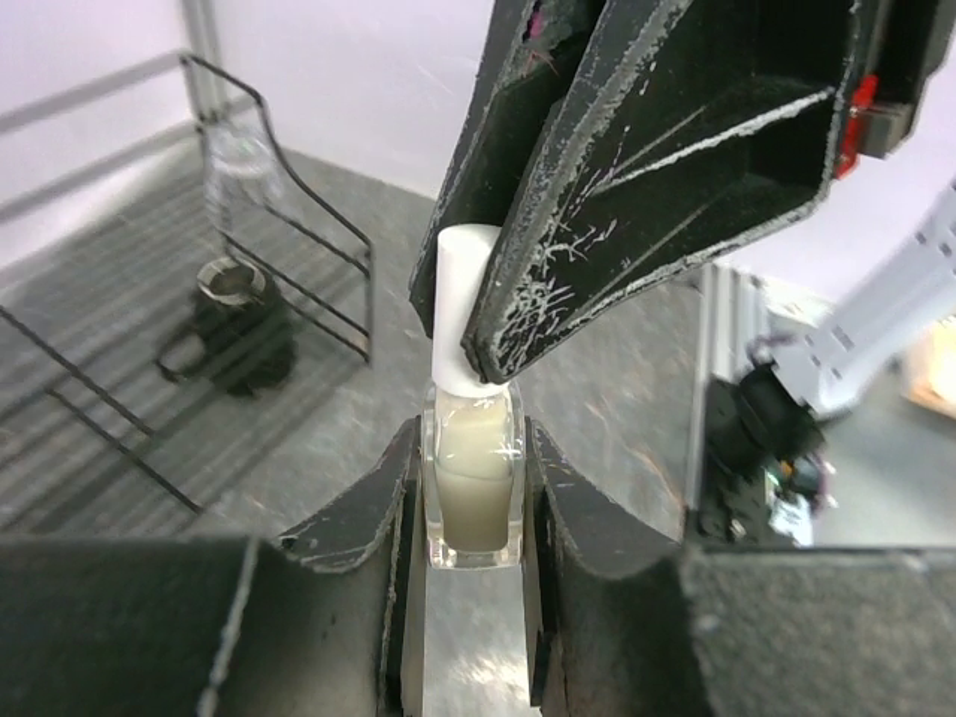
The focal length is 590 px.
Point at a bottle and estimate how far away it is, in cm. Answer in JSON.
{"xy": [466, 298], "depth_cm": 10.4}
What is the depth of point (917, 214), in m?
0.685
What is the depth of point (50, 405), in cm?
51.5
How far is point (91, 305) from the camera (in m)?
0.587
